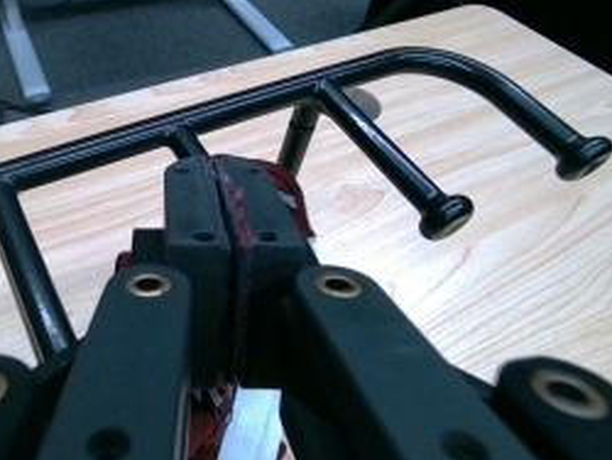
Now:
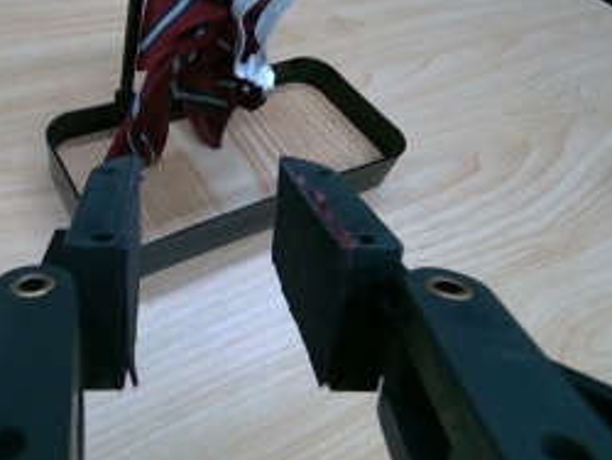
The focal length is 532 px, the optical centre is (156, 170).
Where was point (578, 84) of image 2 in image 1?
out of view
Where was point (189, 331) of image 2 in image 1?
out of view
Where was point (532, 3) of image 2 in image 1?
[594, 132]
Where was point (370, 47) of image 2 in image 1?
[393, 236]
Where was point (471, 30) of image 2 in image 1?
[520, 188]
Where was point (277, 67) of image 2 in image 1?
hidden
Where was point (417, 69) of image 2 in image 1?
[455, 267]
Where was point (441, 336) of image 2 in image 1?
on the gripper
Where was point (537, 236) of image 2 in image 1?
out of view
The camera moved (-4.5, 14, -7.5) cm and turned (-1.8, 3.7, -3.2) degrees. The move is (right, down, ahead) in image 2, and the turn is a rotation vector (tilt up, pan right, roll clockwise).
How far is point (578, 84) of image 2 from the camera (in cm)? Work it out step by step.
Match in image 1: out of view, so can't triangulate
Depth by eye ~ 43.2 cm
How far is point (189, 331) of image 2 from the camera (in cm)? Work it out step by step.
Match in image 1: out of view, so can't triangulate
Depth by eye ~ 25.0 cm
